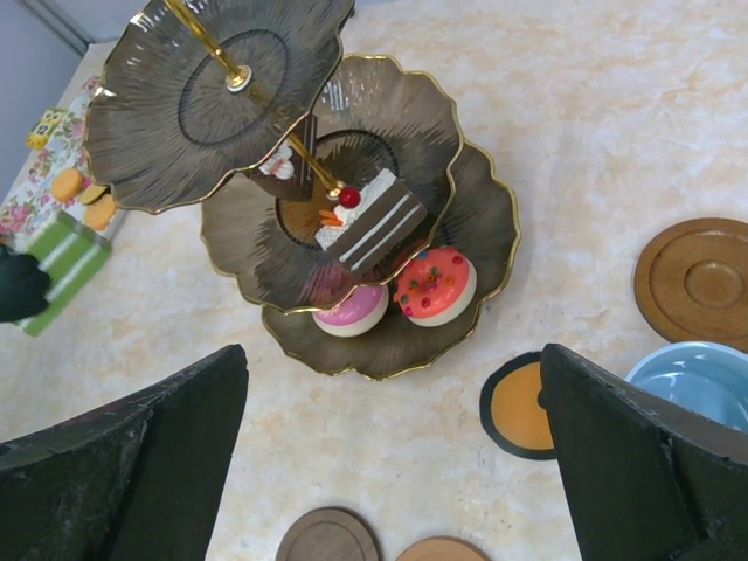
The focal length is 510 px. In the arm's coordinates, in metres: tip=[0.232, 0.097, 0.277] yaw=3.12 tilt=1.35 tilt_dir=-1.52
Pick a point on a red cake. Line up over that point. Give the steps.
Red cake: pixel (436, 284)
Spot straight below the gripper: (510, 467)
Offset right in the image ≈ -0.040 m
Offset up in the image ≈ 0.133 m
Image right, in the arm's axes = (cos(yaw), sin(yaw)) = (cos(3.12), sin(3.12)) = (-1.000, 0.022)
Image up, in the arm's axes = (-sin(yaw), cos(yaw)) = (-0.022, -1.000)
Move = offset right × image right + offset up × image up = -0.040 × (-1.000, 0.022) + 0.133 × (-0.022, -1.000) = (0.037, -0.134) m
Target = tip + move = (0.232, 0.097) + (0.037, -0.134) = (0.269, -0.037) m
Distance to move = √(0.037² + (-0.134)²) = 0.139 m
Lined up already (within 0.02 m)? 0.139 ≥ 0.02, so no
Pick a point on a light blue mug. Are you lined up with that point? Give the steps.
Light blue mug: pixel (712, 392)
Spot straight below the gripper: (510, 467)
Offset right in the image ≈ 0.141 m
Offset up in the image ≈ 0.040 m
Image right, in the arm's axes = (cos(yaw), sin(yaw)) = (cos(3.12), sin(3.12)) = (-1.000, 0.022)
Image up, in the arm's axes = (-sin(yaw), cos(yaw)) = (-0.022, -1.000)
Move = offset right × image right + offset up × image up = 0.141 × (-1.000, 0.022) + 0.040 × (-0.022, -1.000) = (-0.142, -0.037) m
Target = tip + move = (0.232, 0.097) + (-0.142, -0.037) = (0.090, 0.060) m
Distance to move = √((-0.142)² + (-0.037)²) = 0.147 m
Lined up (within 0.02 m)? 0.147 ≥ 0.02, so no
